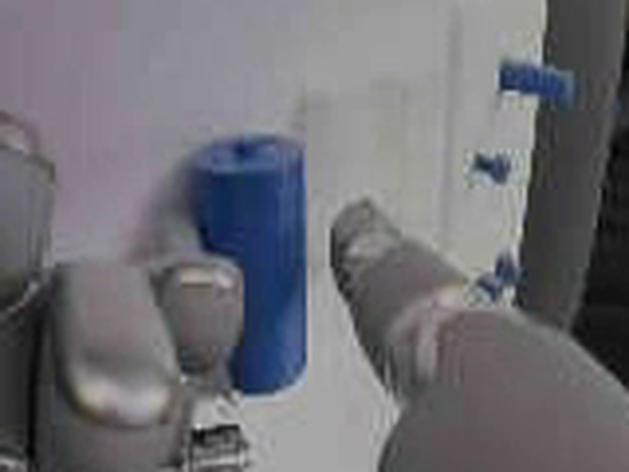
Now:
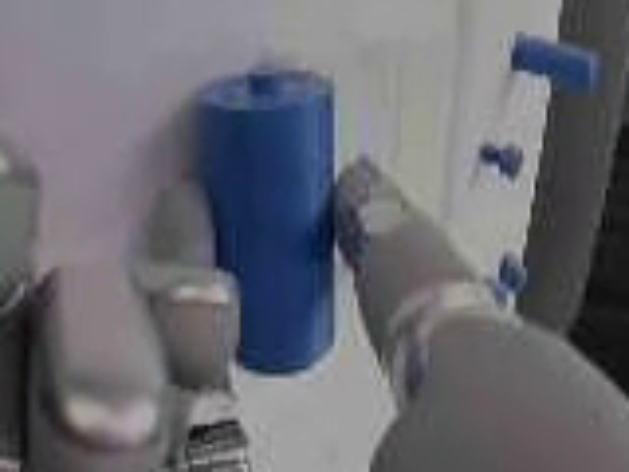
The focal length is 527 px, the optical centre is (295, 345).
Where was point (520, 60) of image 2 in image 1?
[508, 82]
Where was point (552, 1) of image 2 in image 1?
[536, 27]
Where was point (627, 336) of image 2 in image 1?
[628, 331]
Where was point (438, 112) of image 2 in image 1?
[432, 134]
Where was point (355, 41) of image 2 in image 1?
[362, 82]
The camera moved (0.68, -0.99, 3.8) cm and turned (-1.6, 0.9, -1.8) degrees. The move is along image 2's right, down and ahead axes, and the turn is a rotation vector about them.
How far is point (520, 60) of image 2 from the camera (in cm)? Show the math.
Same point in image 1: (508, 82)
Lens distortion: too large to triangulate
Depth ≈ 23.9 cm
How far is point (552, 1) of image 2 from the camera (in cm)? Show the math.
Same point in image 1: (536, 27)
Lens distortion: too large to triangulate
Depth ≈ 28.4 cm
